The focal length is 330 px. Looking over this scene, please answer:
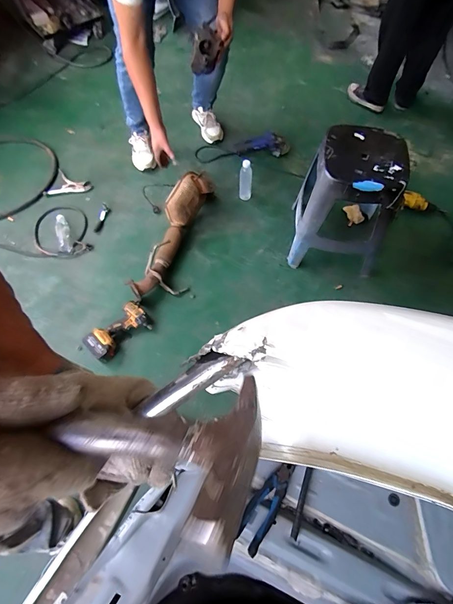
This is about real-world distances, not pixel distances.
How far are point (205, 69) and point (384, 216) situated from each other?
3.055 ft

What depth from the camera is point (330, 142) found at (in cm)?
116.8

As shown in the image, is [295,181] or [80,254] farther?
[295,181]

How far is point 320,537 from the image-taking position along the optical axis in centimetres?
61.1

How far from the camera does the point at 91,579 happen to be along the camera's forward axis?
428 millimetres

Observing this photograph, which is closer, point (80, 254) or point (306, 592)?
point (306, 592)

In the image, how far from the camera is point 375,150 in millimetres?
1155

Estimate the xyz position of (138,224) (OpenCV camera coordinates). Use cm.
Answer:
(-41.8, -37.0, 160.9)

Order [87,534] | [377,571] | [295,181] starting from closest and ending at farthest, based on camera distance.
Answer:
[377,571], [87,534], [295,181]

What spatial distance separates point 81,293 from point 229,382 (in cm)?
141.2

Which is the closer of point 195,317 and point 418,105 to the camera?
point 195,317

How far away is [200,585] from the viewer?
65.2 centimetres

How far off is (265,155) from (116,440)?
1874mm

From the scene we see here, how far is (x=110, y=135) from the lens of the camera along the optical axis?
1.979 meters

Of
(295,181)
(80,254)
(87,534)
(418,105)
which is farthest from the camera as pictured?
(418,105)

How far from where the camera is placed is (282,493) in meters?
0.638

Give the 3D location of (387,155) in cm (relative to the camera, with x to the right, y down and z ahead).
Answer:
(55.8, -50.8, 113.7)

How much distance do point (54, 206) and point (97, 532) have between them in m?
1.529

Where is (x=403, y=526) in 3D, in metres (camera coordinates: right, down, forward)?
(0.345, 0.437, 0.627)

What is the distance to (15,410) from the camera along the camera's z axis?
0.181 m

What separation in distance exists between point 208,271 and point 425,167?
1.339 meters

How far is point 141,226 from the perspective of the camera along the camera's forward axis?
1.600 m

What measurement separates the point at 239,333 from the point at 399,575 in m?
0.658
